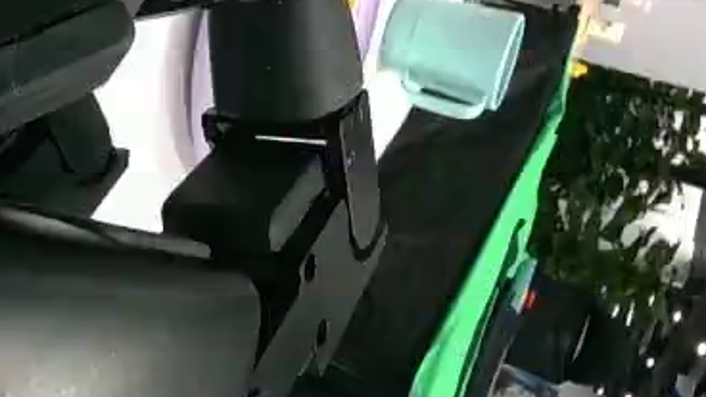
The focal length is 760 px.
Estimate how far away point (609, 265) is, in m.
3.896
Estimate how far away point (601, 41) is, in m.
2.515
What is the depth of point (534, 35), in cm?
122.3
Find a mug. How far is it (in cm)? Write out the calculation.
Location: (451, 52)
Endpoints: (436, 112), (460, 3)
Apparent span = sqrt((460 - 436)^2 + (112 - 3)^2) = 112 px
Physical span: about 8.8 cm
Distance = focal length * physical span / apparent span = 760 * 8.8 / 112 = 59.7 cm
